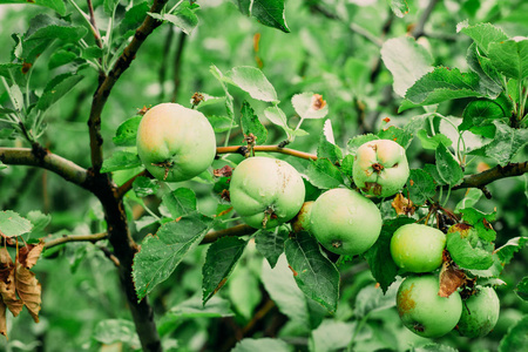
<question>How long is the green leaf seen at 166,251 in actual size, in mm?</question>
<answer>76</answer>
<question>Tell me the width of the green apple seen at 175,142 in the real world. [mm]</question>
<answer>64</answer>
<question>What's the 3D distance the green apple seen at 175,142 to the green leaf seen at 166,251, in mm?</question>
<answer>89</answer>
